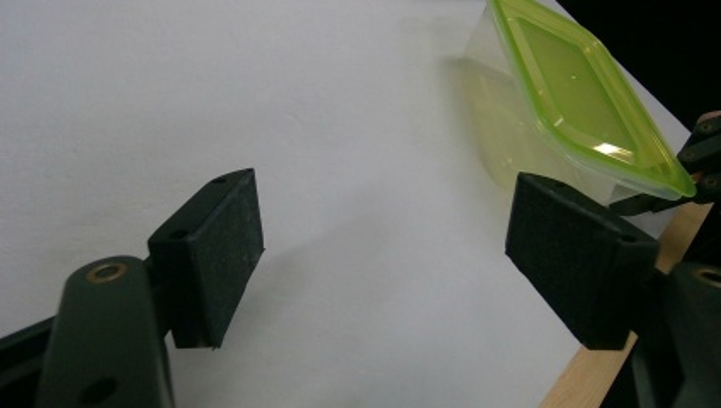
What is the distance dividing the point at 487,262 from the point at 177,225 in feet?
0.49

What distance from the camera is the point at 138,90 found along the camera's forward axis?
5.80 inches

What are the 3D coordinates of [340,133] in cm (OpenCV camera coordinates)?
(-1.0, -3.5, 18.5)

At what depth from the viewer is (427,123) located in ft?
0.73

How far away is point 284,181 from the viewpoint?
155mm

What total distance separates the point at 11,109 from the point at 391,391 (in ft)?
0.53

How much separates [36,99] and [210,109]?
0.187 feet

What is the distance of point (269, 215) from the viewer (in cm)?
14.3

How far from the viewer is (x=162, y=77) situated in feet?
0.51

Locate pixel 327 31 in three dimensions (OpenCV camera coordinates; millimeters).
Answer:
(-21, -108, 229)

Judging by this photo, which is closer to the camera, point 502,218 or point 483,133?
point 502,218

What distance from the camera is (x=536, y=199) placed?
9.6cm

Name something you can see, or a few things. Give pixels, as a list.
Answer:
- container [579, 94]

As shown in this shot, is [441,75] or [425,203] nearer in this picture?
[425,203]

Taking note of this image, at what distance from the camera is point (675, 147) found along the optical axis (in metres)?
0.39

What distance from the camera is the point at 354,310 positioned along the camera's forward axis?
13.7cm

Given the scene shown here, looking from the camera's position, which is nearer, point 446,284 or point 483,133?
point 446,284

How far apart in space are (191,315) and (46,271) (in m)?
0.06
